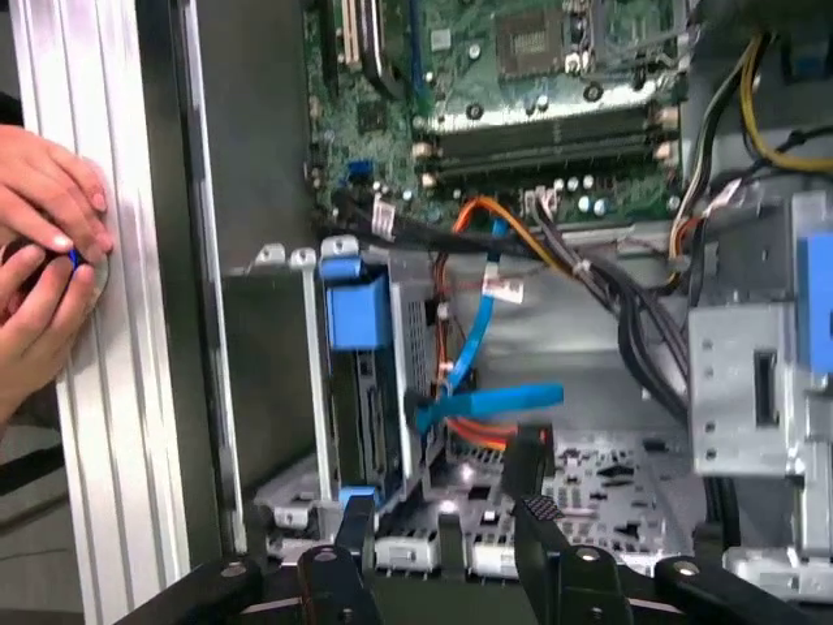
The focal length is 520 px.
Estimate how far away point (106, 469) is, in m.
0.48
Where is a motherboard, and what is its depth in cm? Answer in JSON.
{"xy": [525, 103], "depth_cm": 33.1}
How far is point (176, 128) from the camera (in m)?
0.23
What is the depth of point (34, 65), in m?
0.47
